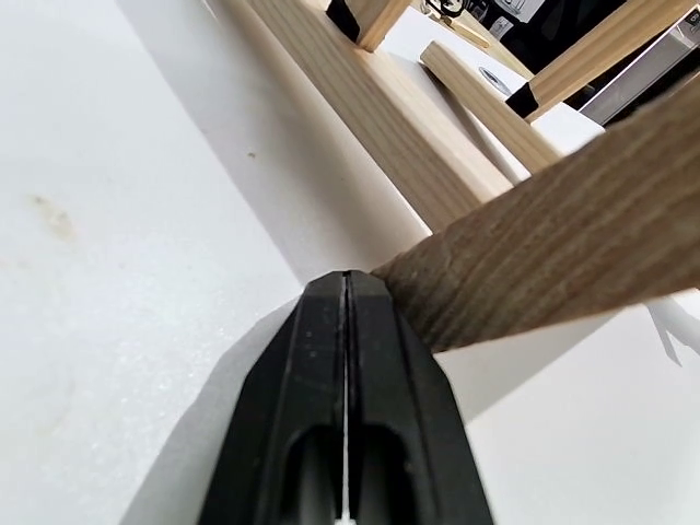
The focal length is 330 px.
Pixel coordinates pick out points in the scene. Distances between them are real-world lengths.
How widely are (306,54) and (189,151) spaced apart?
0.244ft

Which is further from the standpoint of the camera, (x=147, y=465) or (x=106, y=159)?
(x=106, y=159)

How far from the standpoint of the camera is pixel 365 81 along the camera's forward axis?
13.2 cm

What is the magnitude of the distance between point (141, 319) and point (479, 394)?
0.350 ft

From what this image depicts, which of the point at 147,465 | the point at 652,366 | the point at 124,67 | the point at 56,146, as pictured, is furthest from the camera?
the point at 652,366

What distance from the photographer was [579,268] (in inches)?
2.55

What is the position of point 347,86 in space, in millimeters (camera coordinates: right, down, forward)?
(0, -76, 137)

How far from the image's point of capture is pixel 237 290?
9.4 cm

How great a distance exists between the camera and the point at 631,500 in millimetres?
126

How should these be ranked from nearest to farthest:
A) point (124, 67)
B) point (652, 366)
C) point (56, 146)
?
point (56, 146) < point (124, 67) < point (652, 366)

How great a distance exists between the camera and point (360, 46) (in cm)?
14.7

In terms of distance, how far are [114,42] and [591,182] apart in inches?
6.41

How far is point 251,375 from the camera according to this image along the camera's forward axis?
64mm

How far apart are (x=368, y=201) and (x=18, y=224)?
0.11m

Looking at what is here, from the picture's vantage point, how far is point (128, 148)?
0.10 metres

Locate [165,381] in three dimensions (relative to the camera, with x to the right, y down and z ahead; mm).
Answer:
(-41, 25, 75)

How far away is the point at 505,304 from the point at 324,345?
4.0 centimetres

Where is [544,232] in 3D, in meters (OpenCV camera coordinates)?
(0.040, -0.008, 0.067)

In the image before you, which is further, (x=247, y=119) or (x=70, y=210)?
(x=247, y=119)

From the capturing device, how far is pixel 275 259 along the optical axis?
0.349 feet

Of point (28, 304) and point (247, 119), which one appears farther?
point (247, 119)

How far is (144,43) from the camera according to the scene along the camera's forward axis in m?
0.13

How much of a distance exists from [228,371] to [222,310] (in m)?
0.02
